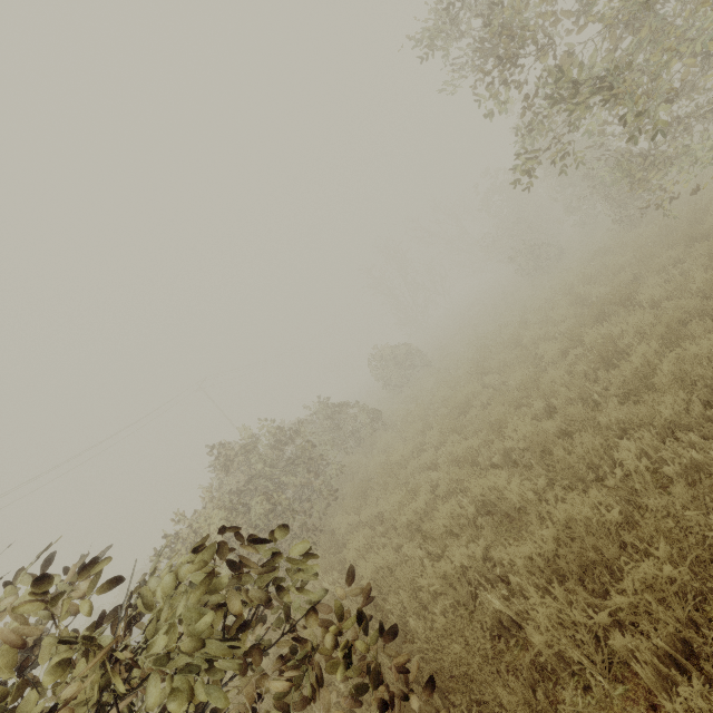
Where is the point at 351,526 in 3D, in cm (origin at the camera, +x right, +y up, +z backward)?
(-11, -364, -764)

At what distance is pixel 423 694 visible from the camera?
271 cm

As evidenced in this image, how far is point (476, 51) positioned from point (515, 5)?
1.37 meters

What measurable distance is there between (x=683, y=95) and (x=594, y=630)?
356 inches

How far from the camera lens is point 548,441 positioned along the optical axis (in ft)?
16.2

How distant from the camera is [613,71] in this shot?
3992mm

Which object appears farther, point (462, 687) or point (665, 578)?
point (462, 687)

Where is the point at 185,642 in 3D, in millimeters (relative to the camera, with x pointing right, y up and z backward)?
(-917, -1533, -1912)

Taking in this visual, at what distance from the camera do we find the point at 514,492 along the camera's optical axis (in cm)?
428

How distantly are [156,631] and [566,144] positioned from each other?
8.05 metres

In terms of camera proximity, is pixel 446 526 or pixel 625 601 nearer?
pixel 625 601

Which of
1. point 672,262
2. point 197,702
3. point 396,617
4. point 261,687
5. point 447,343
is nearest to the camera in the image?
point 197,702

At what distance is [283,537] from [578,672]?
7.89 feet

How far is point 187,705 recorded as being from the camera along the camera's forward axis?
2314mm

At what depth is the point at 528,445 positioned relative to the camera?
5195mm

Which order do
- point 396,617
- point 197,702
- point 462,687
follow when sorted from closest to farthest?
point 197,702 → point 462,687 → point 396,617

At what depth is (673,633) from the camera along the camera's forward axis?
241 centimetres

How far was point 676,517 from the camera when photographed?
117 inches

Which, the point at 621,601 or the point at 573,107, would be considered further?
the point at 573,107

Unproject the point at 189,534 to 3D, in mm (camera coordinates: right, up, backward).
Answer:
(-3626, -3869, -7762)

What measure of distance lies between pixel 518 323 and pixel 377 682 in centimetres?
1052

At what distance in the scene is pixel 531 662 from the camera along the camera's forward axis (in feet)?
10.2

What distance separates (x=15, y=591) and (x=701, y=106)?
477 inches
